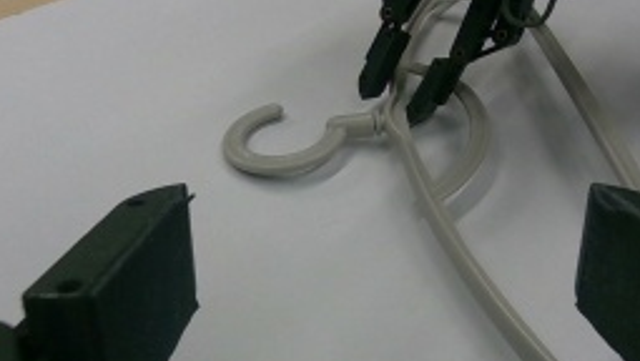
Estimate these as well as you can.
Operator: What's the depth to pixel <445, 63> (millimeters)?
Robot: 270 millimeters
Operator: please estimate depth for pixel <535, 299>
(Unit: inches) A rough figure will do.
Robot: 9 inches
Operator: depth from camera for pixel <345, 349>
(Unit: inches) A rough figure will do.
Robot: 8 inches
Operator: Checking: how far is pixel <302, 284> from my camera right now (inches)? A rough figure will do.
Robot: 9 inches
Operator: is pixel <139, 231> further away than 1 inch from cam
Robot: yes
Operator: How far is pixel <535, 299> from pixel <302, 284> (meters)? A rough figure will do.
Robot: 0.09 meters
